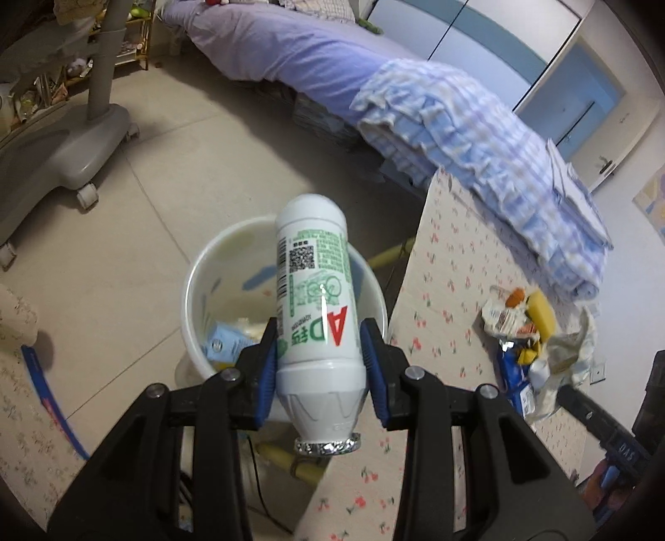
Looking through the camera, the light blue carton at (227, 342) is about 9.0 inches away.
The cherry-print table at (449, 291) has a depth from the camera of 11.0 inches.
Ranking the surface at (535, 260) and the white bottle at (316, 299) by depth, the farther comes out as the surface at (535, 260).
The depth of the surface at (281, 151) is 30.4 inches.
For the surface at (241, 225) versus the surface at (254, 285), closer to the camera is the surface at (241, 225).
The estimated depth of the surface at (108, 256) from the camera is 16.5 inches.
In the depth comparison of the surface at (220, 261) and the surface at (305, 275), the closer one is the surface at (305, 275).
